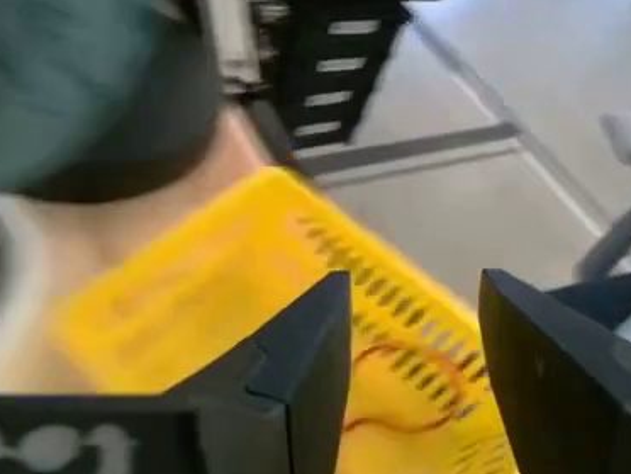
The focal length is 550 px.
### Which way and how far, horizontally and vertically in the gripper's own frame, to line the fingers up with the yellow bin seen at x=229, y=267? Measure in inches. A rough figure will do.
Go 3 inches to the left and 2 inches down.

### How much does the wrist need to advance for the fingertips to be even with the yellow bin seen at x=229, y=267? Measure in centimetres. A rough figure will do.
10 centimetres in the pointing direction.

